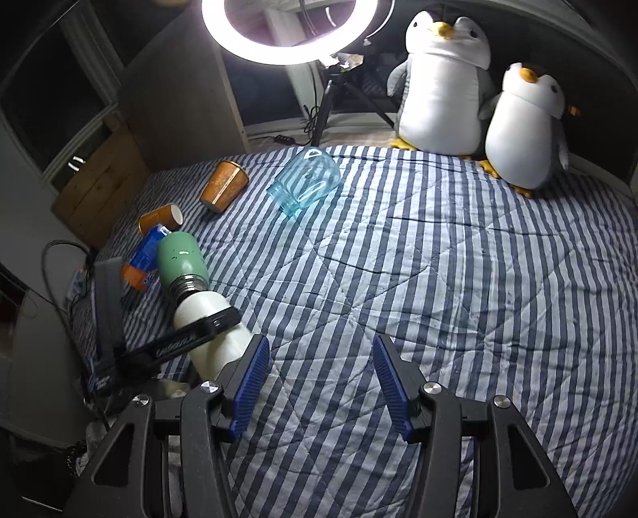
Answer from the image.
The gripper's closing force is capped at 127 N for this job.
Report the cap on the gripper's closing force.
The gripper's closing force is capped at 127 N.
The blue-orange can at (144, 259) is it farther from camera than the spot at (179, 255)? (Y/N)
Y
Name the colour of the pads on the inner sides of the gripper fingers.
The pads on the gripper fingers are blue.
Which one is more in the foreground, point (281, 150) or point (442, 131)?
point (442, 131)
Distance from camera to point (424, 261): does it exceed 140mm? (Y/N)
Y
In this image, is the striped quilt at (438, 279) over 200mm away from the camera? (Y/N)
Y
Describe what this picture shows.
Black grippers with blue pads reach over a bed with a striped quilt, where cups, a bottle and other items lie near two plush penguins and a glowing ring light.
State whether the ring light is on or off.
Switched on
